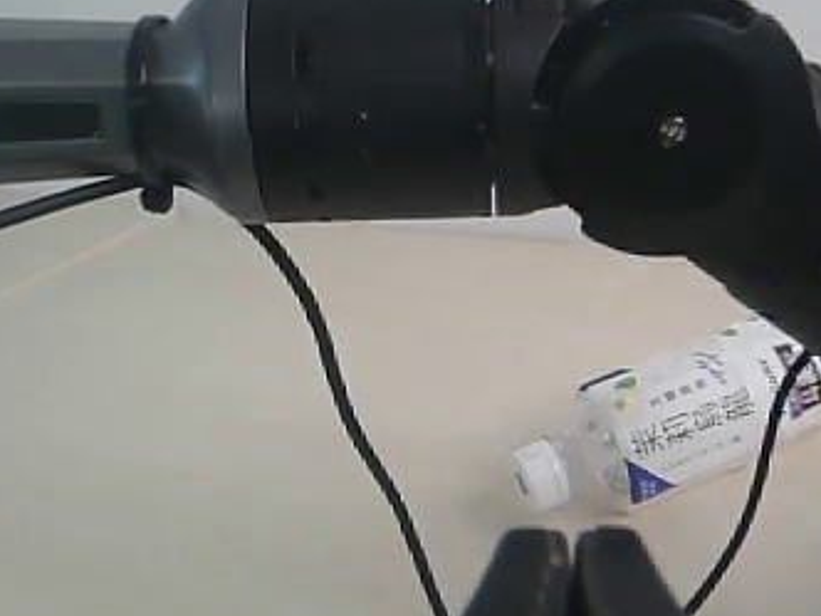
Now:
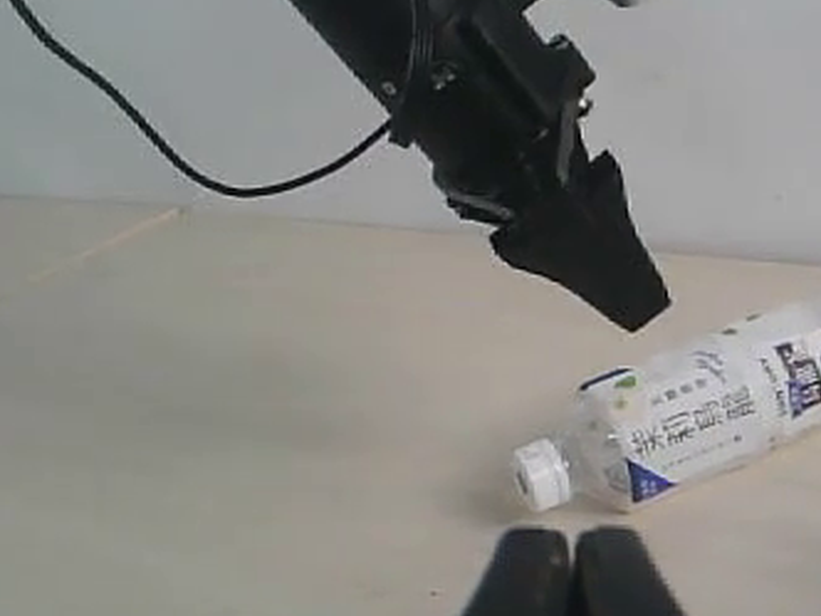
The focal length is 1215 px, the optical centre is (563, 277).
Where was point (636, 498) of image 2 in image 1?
[636, 499]
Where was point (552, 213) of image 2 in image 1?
moved
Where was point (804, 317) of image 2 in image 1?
hidden
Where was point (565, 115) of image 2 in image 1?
moved
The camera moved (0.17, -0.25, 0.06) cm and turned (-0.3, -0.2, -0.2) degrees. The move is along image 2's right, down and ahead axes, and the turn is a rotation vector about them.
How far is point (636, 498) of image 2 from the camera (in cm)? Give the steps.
Match in image 1: (636, 499)
Lens distortion: small
With the camera's turn undone = (636, 499) rotated by (0.3, 0.2, 0.2) degrees = (639, 493)
Shift in y = 493 − 498 = -5 px, too small to triangulate
Depth by eye ≈ 55.2 cm
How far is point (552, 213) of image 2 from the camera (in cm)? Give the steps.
Match in image 1: it moved, so can't triangulate
Depth by eye ≈ 45.7 cm
